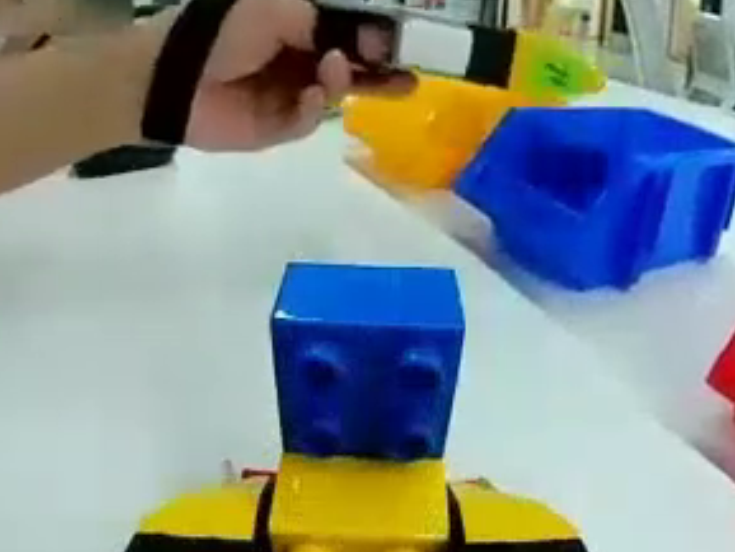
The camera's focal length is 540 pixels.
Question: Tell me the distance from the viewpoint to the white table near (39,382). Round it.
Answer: About 20 cm.

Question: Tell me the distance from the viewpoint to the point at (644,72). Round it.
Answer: About 109 cm.

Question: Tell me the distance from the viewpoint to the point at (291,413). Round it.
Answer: About 10 cm.

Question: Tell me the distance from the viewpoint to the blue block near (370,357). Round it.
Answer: About 9 cm.

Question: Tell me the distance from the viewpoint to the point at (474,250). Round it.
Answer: About 32 cm.

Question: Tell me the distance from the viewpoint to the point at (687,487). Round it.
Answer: About 16 cm.

